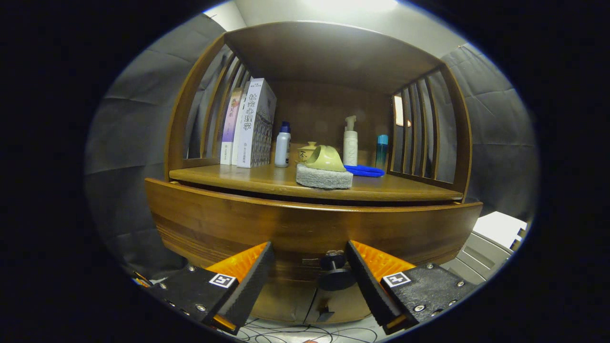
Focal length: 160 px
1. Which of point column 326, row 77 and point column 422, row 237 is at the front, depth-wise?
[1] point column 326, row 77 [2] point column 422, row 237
[2]
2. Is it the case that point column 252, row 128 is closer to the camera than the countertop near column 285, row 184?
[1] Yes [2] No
[2]
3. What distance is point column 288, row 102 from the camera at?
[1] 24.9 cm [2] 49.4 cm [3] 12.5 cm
[2]
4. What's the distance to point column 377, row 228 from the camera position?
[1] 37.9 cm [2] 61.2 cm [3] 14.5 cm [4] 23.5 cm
[3]
